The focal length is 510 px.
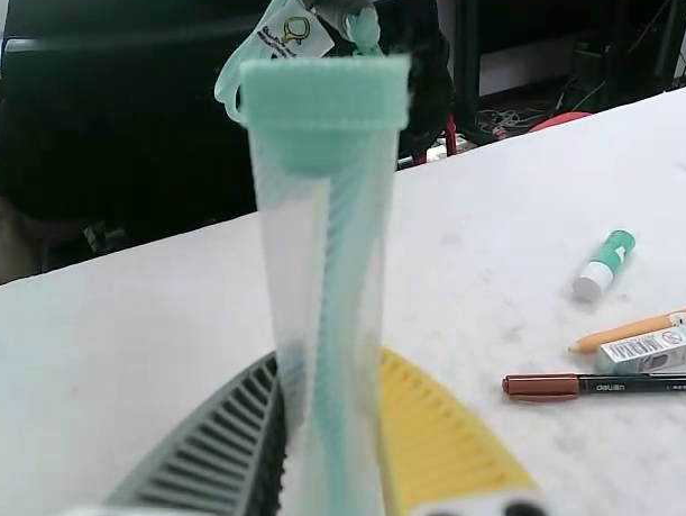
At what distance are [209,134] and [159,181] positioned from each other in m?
0.105

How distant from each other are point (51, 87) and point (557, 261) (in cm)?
56.2

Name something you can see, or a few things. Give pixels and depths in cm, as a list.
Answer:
- small eraser [651, 349]: 29.6 cm
- brown pen [584, 385]: 29.2 cm
- green-and-white glue stick [605, 266]: 36.8 cm
- orange pencil [629, 327]: 31.8 cm

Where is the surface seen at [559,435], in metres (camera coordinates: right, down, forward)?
(0.119, 0.098, 0.280)

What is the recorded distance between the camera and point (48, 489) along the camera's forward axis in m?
0.293

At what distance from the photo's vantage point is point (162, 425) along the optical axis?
0.324 m

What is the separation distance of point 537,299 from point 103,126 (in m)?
0.538

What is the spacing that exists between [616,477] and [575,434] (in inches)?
1.13

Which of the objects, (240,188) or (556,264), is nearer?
(556,264)

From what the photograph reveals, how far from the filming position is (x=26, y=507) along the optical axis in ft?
0.934

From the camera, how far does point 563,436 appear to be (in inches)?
11.01

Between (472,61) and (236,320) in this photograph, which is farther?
(472,61)

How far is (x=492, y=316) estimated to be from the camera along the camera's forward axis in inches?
14.40

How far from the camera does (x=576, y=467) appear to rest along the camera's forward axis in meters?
0.264

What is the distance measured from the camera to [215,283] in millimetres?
444

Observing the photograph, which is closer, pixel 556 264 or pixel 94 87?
pixel 556 264

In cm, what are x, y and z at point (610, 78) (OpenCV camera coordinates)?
(110.3, -74.1, 208.9)

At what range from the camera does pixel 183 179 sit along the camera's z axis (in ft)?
2.312
